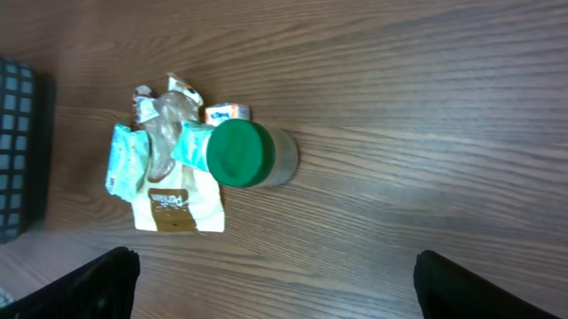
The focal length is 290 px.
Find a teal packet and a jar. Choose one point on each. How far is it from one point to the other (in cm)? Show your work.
Teal packet: at (130, 142), depth: about 41.3 cm
Jar: at (251, 149), depth: about 26.2 cm
Offset across the image: about 19.1 cm
Depth offset = 41.3 - 26.2 = 15.1 cm
Total distance = sqrt(offset across the image^2 + depth offset^2) = sqrt(19.1^2 + 15.1^2) = 24.3 cm
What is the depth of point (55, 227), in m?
0.56
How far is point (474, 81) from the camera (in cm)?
25.7
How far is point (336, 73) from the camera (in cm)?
31.7
